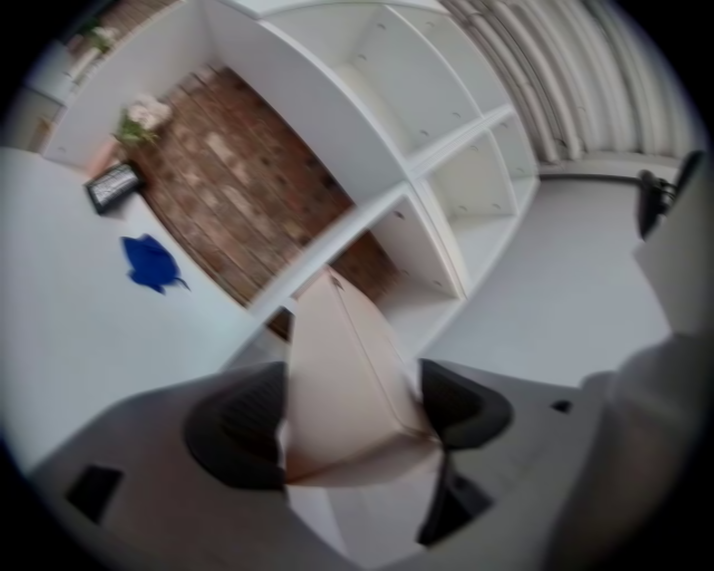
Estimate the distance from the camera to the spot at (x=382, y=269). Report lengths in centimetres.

60.0 cm

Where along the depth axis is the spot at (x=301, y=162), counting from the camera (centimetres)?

41.4 cm

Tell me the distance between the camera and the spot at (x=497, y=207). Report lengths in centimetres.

38.9 cm

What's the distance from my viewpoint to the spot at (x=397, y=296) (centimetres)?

47.9 cm

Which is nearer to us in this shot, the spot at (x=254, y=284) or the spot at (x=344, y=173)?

the spot at (x=344, y=173)

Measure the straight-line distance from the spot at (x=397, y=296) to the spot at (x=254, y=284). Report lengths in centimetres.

43.0 cm

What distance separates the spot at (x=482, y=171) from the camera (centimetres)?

34.9 cm

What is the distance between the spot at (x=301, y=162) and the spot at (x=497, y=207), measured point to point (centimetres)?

59.6 cm

